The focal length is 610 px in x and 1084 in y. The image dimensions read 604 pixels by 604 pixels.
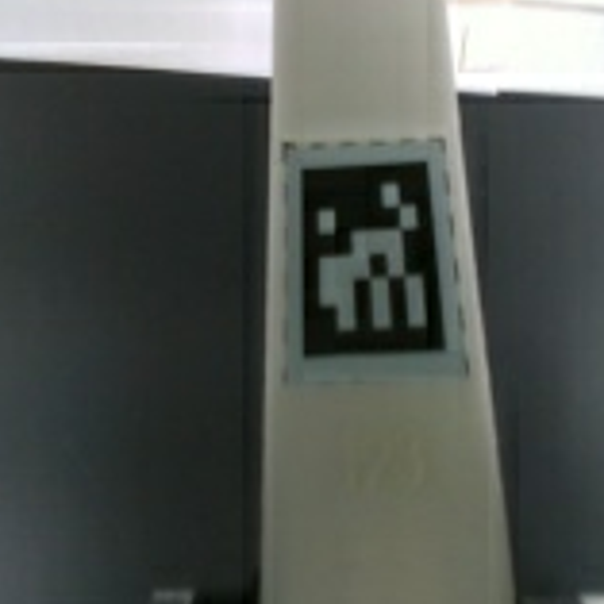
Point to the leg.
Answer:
[375, 352]

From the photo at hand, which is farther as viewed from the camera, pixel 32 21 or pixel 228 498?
pixel 228 498

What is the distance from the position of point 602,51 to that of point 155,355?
0.771 ft

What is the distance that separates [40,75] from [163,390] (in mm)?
118

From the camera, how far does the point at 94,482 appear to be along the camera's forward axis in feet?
1.259

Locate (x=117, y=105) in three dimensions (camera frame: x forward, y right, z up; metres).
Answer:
(0.278, -0.082, 0.049)

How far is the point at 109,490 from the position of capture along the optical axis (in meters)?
0.387

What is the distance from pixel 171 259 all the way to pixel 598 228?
0.214 metres

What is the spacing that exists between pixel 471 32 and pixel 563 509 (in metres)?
0.238

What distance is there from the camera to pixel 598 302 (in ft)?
1.033

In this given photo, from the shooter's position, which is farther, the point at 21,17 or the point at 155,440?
the point at 155,440

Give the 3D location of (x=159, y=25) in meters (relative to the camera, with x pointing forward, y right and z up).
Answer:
(0.223, -0.051, 0.056)

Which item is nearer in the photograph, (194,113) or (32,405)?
(194,113)

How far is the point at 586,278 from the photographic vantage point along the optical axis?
30.8 cm

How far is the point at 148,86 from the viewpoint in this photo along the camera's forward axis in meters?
0.273

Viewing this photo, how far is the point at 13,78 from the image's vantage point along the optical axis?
0.275 metres

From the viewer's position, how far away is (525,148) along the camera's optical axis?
0.910 feet

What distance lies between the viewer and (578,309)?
0.317 metres
